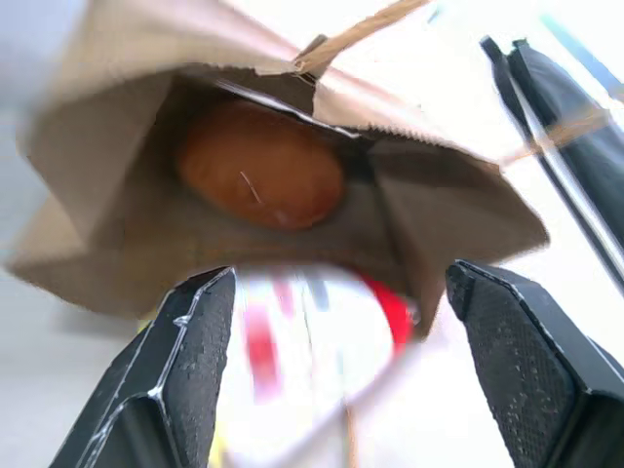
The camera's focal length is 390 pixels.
Camera-to-surface at <292, 210> range?
19.8cm.

I'm trying to figure out if the surface at <219, 322> or the surface at <526, 416> is closer to the camera. Which?
The surface at <526, 416>.

What distance separates the surface at <219, 322> from the surface at <478, 299>?
6.0cm.

Quick one: the surface at <478, 299> nearer the lens than the surface at <374, 428>? Answer yes or no.
Yes.

For the log: distance between the surface at <550, 297> and the surface at <374, 428>?
12.1cm.

Find the distance between the surface at <550, 297> and the camera.
7.3cm.

How far from the surface at <526, 416> is the surface at <170, 297>?
7.0cm.

